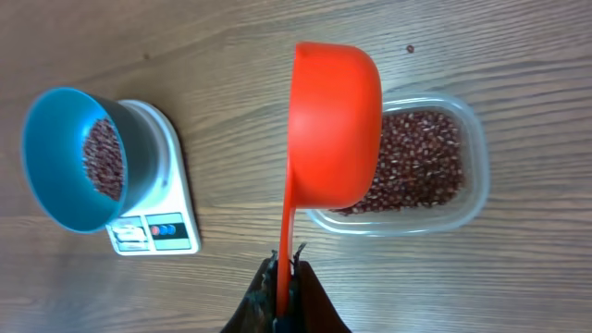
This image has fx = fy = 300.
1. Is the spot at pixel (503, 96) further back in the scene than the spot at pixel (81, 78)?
No.
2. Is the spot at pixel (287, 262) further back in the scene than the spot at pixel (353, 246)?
No.
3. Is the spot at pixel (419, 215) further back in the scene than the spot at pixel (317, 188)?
Yes.
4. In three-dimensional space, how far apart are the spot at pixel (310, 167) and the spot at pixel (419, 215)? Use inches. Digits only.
8.8
